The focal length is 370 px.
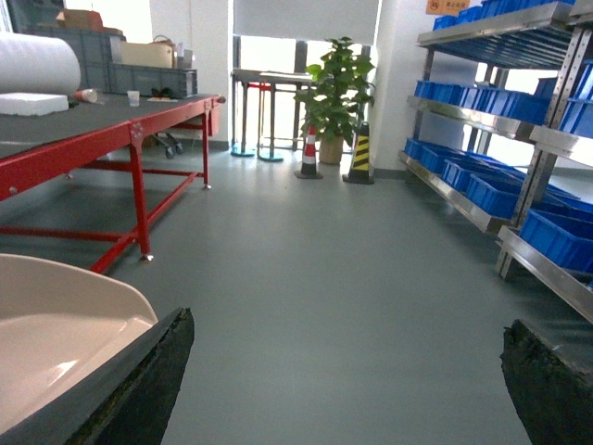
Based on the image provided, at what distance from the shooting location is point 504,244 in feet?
6.76

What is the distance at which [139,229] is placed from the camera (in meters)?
2.06

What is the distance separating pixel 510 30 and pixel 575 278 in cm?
139.2

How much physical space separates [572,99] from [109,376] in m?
2.19

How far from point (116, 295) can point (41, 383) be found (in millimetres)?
77

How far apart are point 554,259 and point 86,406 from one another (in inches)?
80.91

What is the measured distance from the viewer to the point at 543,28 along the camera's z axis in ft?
6.44

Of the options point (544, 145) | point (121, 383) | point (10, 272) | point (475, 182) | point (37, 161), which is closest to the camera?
point (121, 383)

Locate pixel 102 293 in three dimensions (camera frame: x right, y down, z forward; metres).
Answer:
(-0.160, 0.051, 0.294)

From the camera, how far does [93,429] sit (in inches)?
2.43

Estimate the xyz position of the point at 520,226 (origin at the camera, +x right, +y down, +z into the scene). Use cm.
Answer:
(126.1, -2.0, 215.1)

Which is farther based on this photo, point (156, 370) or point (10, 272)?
point (10, 272)

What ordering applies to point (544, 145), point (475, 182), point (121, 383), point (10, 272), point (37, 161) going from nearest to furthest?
point (121, 383) → point (10, 272) → point (37, 161) → point (544, 145) → point (475, 182)

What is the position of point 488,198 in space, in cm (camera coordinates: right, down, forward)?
(115.5, -19.5, 230.9)

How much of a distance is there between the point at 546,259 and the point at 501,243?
37.1cm

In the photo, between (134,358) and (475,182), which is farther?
(475,182)

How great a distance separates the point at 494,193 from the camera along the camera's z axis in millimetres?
2266

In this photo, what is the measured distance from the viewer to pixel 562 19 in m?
1.78

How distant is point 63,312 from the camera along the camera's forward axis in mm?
292

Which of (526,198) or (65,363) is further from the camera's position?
(526,198)

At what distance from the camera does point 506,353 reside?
0.10 meters

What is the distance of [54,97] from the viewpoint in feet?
5.95

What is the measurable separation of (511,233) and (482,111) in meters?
0.89
